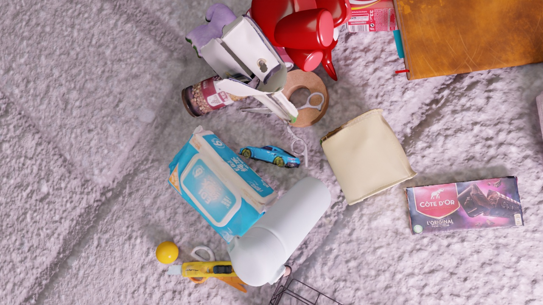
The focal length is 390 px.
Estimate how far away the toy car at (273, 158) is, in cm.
65.3
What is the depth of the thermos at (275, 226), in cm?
55.5
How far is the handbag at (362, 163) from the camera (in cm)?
59.5
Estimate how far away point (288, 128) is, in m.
0.627
